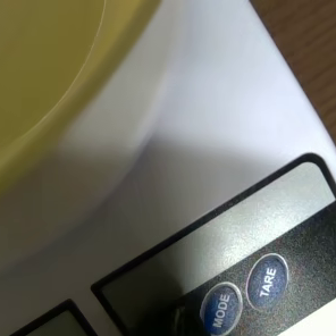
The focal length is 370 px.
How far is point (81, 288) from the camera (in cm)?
9.2
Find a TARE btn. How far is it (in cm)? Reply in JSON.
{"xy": [268, 279], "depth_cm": 9.8}
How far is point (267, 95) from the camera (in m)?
0.094
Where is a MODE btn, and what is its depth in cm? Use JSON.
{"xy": [220, 307], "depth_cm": 9.7}
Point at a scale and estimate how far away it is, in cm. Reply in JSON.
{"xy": [281, 137], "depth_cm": 9.5}
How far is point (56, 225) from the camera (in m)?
0.089
